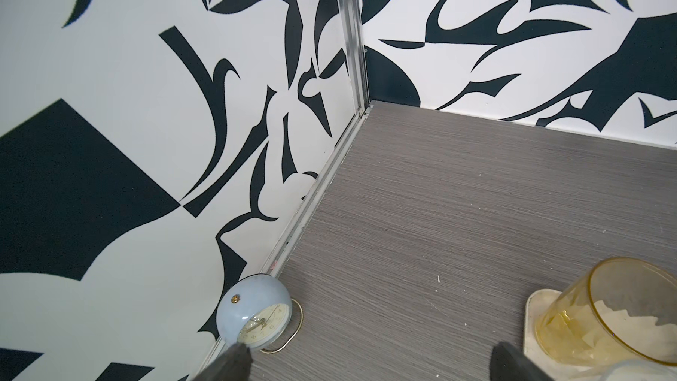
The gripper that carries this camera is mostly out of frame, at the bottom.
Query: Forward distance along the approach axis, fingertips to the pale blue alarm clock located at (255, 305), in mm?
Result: 158
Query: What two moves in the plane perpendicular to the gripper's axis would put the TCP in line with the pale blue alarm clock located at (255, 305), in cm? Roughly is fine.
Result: left: 13 / down: 13
